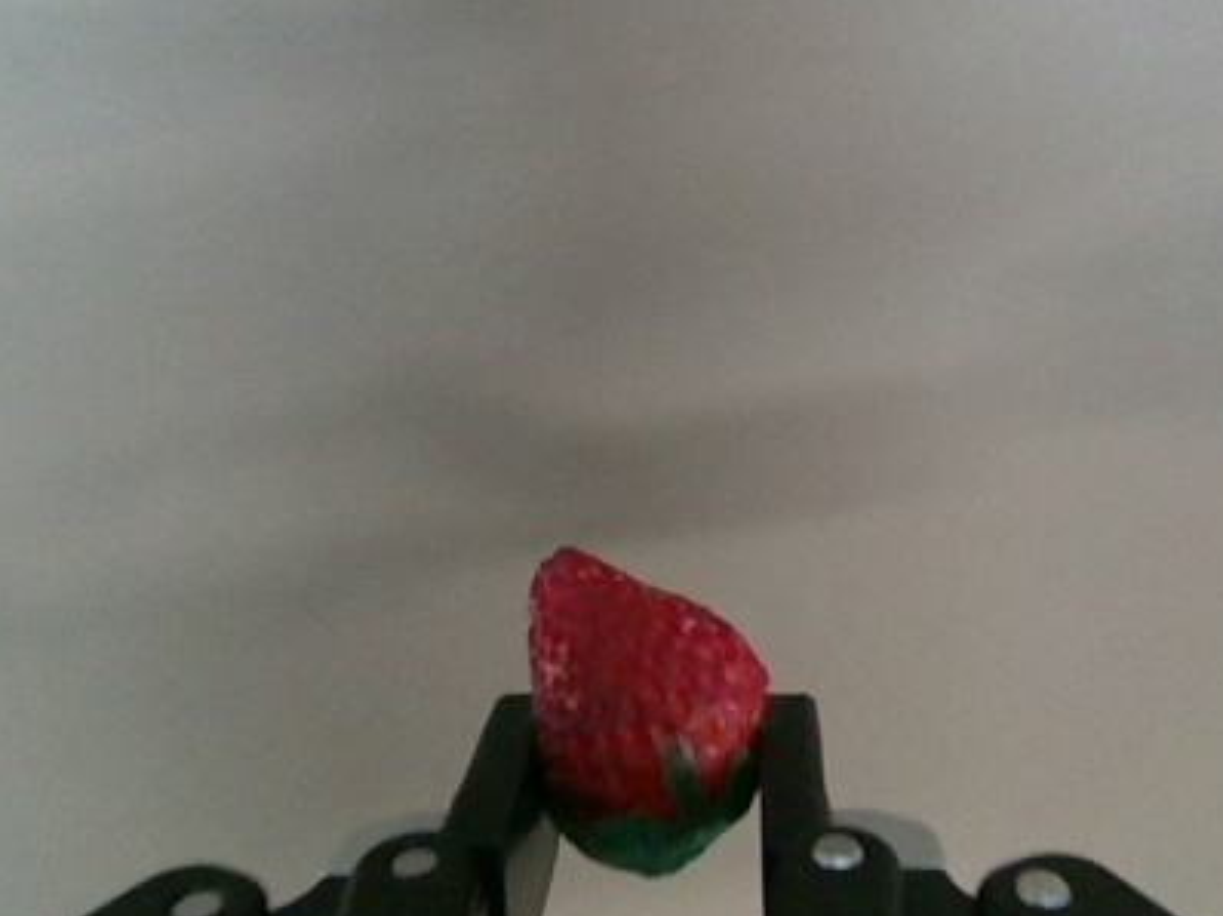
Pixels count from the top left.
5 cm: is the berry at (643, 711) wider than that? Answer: no
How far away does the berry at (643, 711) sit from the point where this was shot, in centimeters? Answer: 13.3
